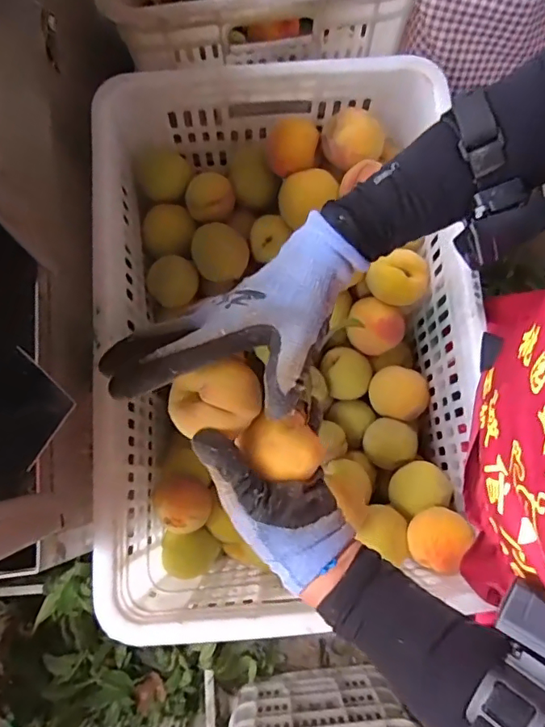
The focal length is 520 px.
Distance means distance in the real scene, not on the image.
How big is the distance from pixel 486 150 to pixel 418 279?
0.22m

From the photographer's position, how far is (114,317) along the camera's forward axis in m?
0.49

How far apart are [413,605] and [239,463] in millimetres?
149

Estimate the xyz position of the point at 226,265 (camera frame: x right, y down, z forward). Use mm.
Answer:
(-53, -113, 601)

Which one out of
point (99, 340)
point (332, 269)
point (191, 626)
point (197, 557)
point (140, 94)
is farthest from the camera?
point (197, 557)

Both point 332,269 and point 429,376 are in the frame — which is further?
point 429,376

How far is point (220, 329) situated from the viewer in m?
0.35

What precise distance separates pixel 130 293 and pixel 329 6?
38.2cm

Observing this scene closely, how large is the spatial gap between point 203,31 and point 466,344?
0.44 metres

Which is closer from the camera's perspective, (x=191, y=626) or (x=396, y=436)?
(x=191, y=626)

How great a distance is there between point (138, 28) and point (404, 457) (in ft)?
1.79

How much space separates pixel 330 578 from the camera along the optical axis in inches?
14.22

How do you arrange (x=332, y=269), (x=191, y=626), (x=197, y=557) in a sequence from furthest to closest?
(x=197, y=557) > (x=191, y=626) > (x=332, y=269)

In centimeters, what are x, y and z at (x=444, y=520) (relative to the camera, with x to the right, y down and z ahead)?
(15.7, 14.3, 47.6)

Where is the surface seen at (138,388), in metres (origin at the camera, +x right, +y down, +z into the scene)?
(-0.089, 0.017, 0.346)

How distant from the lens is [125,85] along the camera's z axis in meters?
0.51

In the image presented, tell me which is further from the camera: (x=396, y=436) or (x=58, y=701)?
(x=58, y=701)

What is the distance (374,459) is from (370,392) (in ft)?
0.25

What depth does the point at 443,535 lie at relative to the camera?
473 mm

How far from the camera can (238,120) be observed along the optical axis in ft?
1.92

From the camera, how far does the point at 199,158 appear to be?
0.64 metres

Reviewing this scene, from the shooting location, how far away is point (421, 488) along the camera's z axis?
1.837 ft

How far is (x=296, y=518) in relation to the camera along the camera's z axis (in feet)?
1.22
